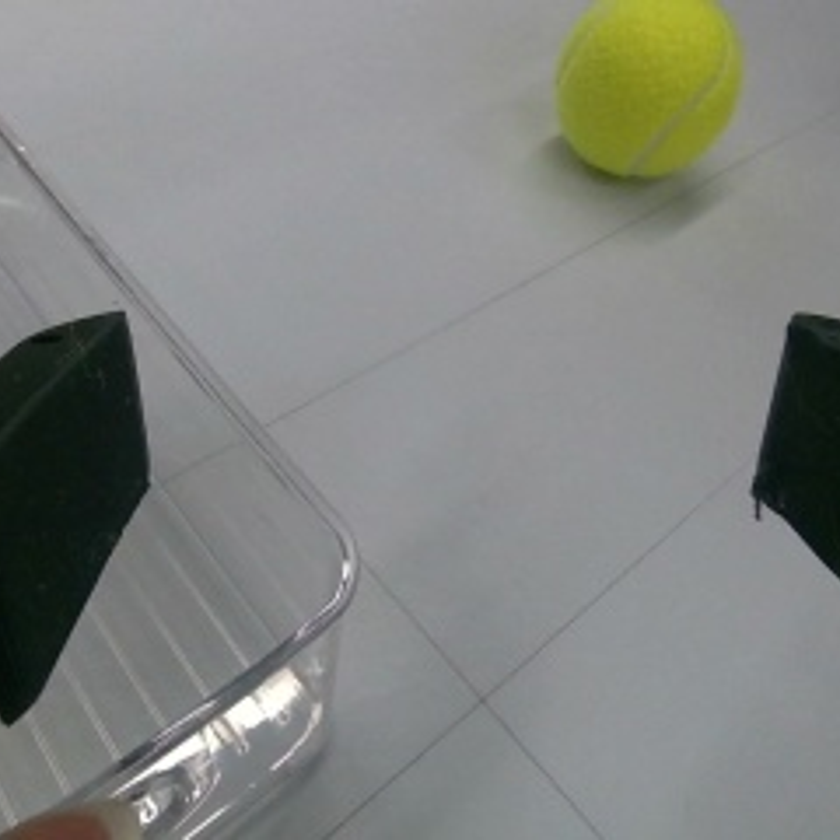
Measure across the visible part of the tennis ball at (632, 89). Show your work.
Actual size ≈ 6.2 cm
Edge pixels: (558, 89), (736, 89)
Size in the image = 736 - 558 = 178 px
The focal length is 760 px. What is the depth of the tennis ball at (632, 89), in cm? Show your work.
Depth = focal length * actual size / size in the image = 760 * 6.2 / 178 = 26.5 cm
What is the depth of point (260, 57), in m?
0.333
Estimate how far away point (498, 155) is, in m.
0.303
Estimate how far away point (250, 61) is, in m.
0.331
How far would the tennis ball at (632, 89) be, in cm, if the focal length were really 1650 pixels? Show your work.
Depth = focal length * actual size / size in the image = 1650 * 6.2 / 178 = 57.5 cm
